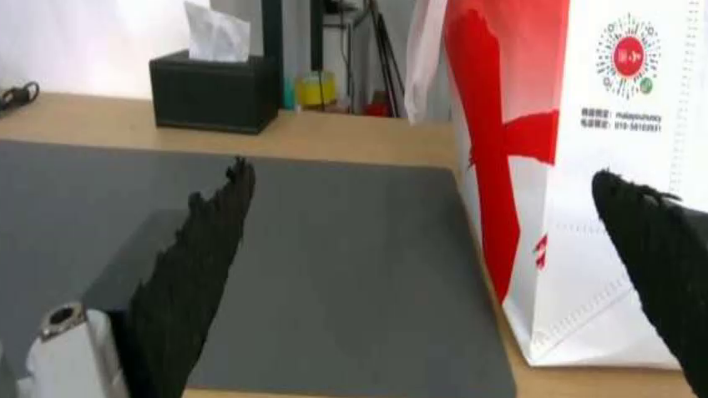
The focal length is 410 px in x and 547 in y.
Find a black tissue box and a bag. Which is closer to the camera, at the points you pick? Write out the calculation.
Black tissue box: at (200, 95), depth ≈ 73.4 cm
Bag: at (570, 17), depth ≈ 28.4 cm
Comparison: 28.4 < 73.4
Closer to the camera: bag
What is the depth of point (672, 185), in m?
0.29
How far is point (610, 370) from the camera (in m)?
0.35
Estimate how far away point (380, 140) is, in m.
0.75
